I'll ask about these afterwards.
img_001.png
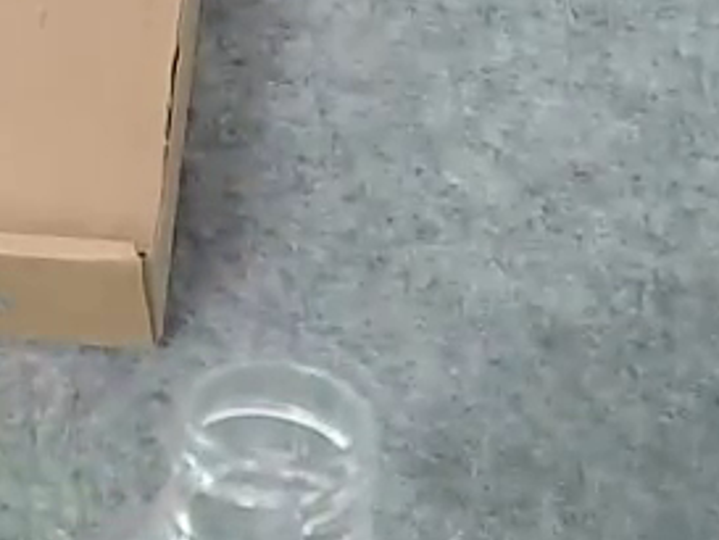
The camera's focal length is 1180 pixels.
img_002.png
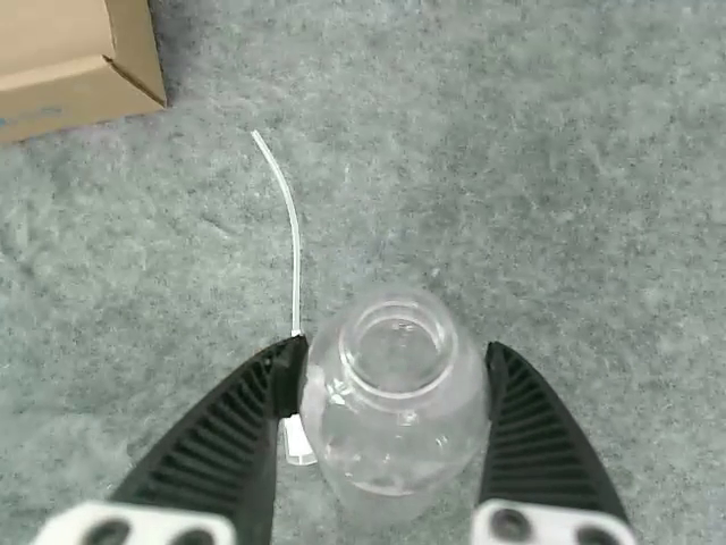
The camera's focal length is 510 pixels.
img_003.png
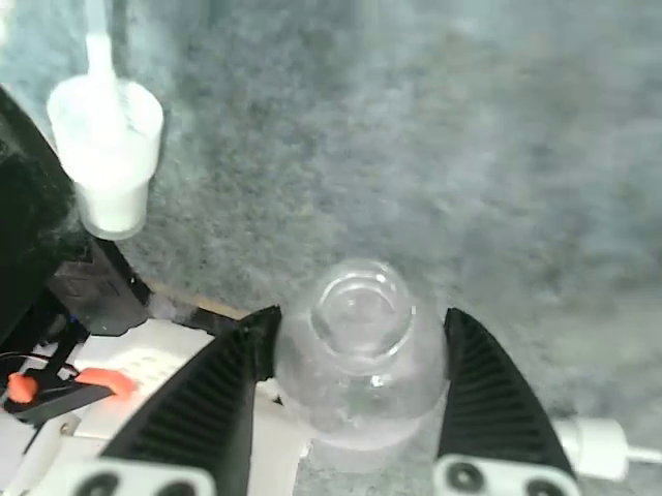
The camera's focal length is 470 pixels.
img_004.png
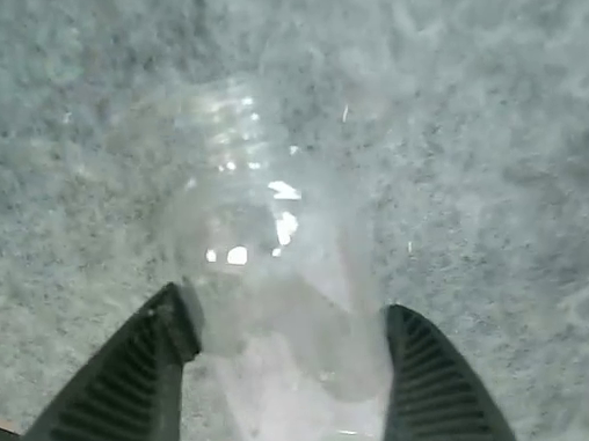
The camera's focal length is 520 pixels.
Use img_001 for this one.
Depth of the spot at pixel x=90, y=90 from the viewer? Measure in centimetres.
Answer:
32.4cm
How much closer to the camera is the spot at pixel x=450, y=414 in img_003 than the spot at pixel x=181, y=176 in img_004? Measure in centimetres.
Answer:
5.1cm
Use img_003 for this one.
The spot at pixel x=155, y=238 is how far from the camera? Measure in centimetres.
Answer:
16.0cm
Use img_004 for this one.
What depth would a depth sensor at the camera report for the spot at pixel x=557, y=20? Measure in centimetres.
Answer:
12.6cm
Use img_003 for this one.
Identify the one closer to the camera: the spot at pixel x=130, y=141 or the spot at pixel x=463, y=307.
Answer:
The spot at pixel x=130, y=141
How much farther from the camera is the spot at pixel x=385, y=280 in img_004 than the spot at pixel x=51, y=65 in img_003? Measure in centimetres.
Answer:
4.0cm
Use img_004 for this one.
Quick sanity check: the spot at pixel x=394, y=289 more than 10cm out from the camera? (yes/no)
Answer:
Yes
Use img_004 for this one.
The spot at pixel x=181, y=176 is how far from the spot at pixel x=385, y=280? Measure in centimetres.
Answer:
6.6cm
